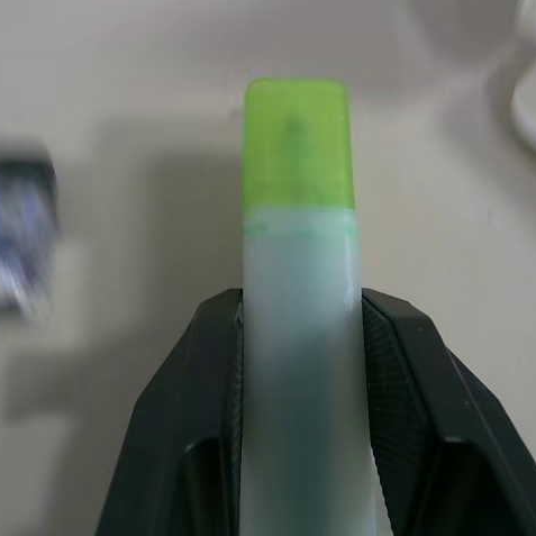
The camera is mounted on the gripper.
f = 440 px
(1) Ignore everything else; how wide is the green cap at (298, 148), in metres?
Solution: My estimate is 0.024 metres.
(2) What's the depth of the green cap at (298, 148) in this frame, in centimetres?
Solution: Maybe 9.7 centimetres.
